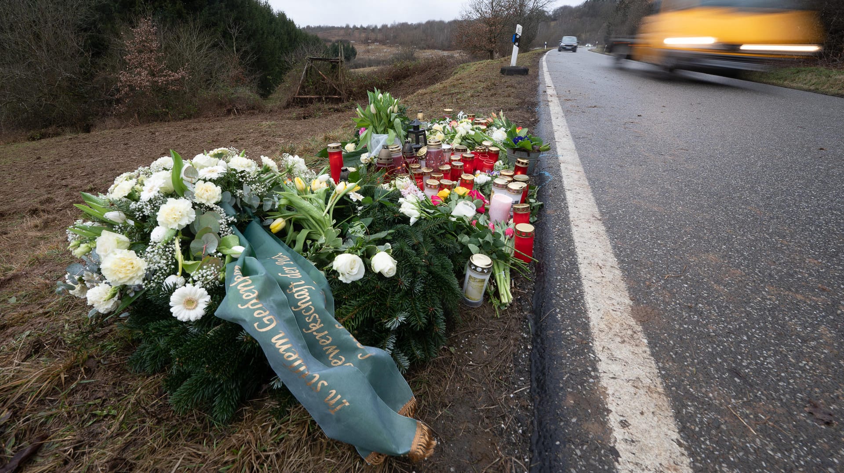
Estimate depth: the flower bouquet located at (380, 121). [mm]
about 2688 millimeters
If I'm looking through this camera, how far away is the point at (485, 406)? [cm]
about 126.6 centimeters
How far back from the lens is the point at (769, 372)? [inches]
about 50.0 inches
